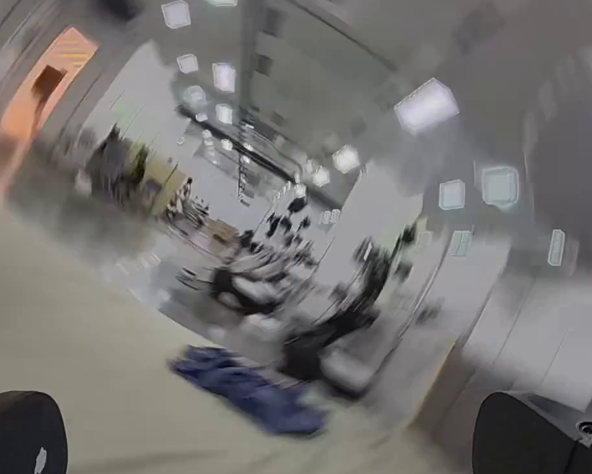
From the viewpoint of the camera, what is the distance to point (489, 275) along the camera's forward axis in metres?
2.62

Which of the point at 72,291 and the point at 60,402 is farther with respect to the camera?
the point at 72,291

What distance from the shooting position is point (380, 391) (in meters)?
3.34

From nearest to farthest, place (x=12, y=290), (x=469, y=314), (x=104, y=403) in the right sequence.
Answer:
(x=104, y=403) → (x=12, y=290) → (x=469, y=314)

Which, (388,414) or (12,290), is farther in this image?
(388,414)

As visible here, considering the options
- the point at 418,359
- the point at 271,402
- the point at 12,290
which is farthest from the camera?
the point at 418,359

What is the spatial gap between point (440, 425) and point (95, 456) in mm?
1000

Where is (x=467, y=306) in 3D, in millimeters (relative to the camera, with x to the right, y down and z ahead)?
(1371, 556, 2705)

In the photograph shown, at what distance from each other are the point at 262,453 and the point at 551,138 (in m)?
1.50

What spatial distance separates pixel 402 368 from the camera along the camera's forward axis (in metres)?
3.20

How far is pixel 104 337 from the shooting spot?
62.1 cm

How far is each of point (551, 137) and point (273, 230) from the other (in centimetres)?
337.3

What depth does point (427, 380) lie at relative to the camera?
274.2cm

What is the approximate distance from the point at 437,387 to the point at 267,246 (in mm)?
3339

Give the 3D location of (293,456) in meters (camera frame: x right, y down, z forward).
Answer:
(0.002, 0.377, 0.561)

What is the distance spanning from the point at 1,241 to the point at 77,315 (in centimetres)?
29.8

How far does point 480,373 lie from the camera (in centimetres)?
95.4

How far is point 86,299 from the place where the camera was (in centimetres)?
72.6

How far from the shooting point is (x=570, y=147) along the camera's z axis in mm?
1153

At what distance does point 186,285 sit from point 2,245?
329.8 cm

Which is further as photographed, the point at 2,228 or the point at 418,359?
the point at 418,359

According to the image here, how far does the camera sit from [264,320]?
3510 millimetres

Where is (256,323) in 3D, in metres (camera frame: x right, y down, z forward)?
(-0.374, 0.832, 3.450)
